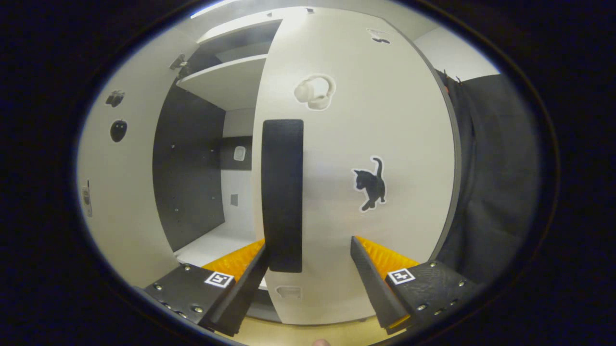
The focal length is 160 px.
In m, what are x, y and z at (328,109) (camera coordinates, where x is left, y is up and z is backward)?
(-0.020, 0.075, -0.137)

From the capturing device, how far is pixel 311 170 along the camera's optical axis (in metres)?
0.143

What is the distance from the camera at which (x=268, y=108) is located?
139 mm

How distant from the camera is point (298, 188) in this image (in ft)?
0.359

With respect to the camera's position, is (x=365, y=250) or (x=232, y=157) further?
(x=232, y=157)

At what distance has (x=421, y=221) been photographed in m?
0.140

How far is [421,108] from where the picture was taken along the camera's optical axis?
0.129m

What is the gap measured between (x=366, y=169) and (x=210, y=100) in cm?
46.5

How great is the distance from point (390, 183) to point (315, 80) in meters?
0.146

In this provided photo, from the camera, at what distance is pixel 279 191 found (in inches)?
4.31

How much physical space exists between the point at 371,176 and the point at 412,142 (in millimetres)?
66

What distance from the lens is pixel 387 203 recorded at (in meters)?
0.141

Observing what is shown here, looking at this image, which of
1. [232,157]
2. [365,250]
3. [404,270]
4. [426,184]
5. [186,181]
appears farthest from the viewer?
[232,157]

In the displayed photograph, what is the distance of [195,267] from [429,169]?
9.37 inches

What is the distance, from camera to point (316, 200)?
14.5 centimetres

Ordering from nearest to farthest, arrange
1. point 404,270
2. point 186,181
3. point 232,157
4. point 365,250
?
point 404,270
point 365,250
point 186,181
point 232,157

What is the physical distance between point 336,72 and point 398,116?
89 millimetres

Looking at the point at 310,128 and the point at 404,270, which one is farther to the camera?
the point at 310,128

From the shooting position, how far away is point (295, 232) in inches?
4.43

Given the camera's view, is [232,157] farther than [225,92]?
Yes

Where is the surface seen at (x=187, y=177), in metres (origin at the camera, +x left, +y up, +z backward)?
(0.302, 0.000, -0.301)

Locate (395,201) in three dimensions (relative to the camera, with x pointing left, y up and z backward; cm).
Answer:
(-9.2, -2.9, -14.0)

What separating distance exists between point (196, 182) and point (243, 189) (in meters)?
0.163
